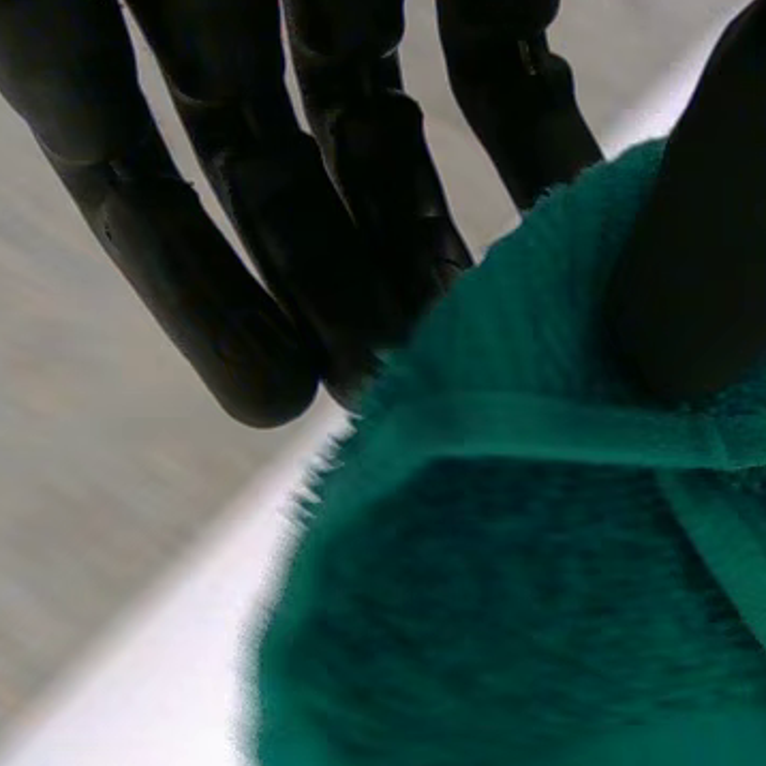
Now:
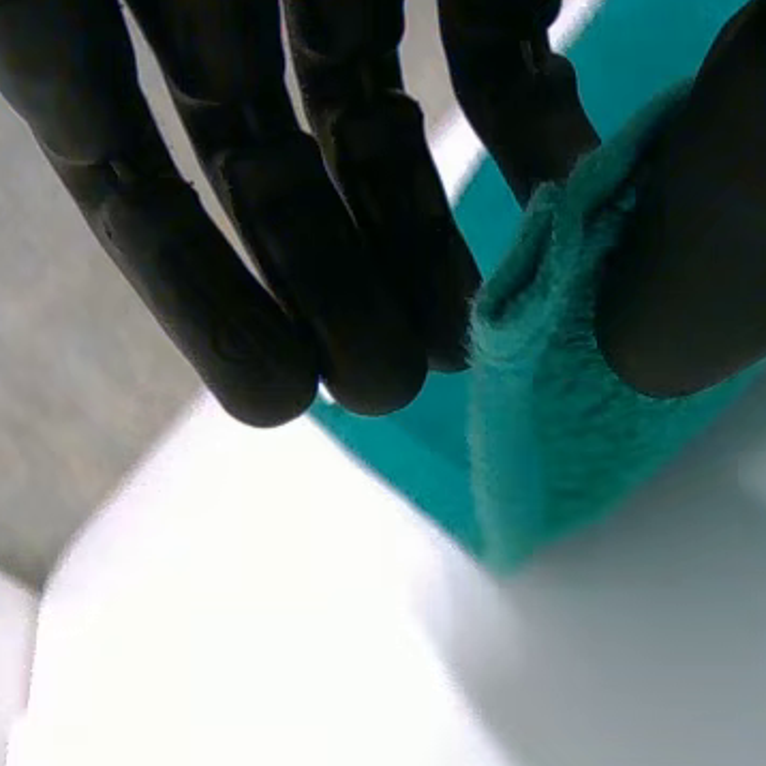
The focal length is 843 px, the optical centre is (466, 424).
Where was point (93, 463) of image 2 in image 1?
[6, 683]
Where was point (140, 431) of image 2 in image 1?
[59, 650]
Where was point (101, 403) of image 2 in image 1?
[22, 623]
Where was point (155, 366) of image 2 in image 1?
[82, 587]
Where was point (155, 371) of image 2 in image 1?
[82, 591]
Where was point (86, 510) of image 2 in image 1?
out of view
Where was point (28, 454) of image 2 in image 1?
out of view
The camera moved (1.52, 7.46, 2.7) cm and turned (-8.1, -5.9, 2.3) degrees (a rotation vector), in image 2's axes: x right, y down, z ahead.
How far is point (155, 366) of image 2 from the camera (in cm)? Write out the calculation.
Same point in image 1: (82, 587)
Lens distortion: small
Corrected for the turn = (82, 587) rotated by (8.1, 5.9, -2.3) degrees = (192, 475)
Parallax in y = 475 − 366 = 109 px
Pixels from centre = 475 − 424 = 51 px
Depth = (focal length × move down − pixels from centre × move ahead) / parallax = (843 × 7.46 − 51 × 2.7) / 109 = (6288.78 − 137.7) / 109 = 6151.08 / 109 = 56.4 cm
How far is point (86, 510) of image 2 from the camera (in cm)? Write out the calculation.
Same point in image 1: out of view, so can't triangulate
Estimated depth ≈ 57.8 cm
